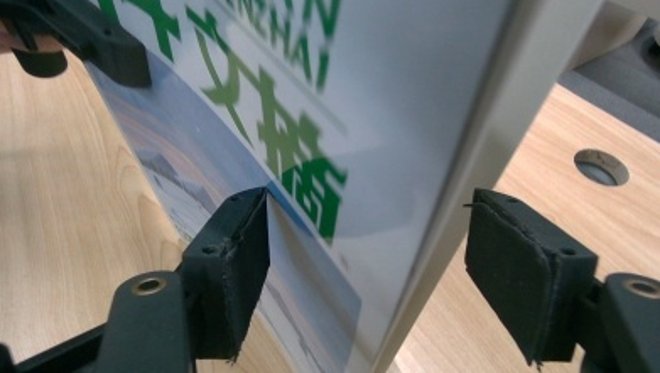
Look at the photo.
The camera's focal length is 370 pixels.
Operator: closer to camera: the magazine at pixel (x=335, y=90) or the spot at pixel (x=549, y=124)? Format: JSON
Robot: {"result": "magazine at pixel (x=335, y=90)"}
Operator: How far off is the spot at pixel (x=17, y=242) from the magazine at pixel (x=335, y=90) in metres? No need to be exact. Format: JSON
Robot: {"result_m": 0.34}
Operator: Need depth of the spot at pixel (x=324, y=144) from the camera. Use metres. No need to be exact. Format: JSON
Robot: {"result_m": 0.08}
